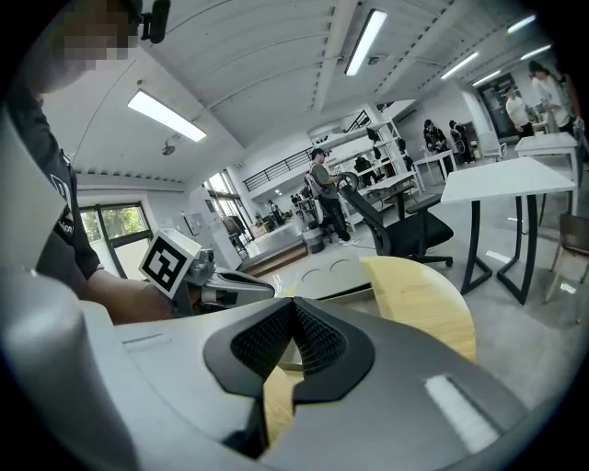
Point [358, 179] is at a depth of 0.9 m.
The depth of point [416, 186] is 2.6 m.
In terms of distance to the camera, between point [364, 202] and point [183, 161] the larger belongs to point [183, 161].
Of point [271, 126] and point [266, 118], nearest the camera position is point [266, 118].
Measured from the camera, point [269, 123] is 2.6 m away.
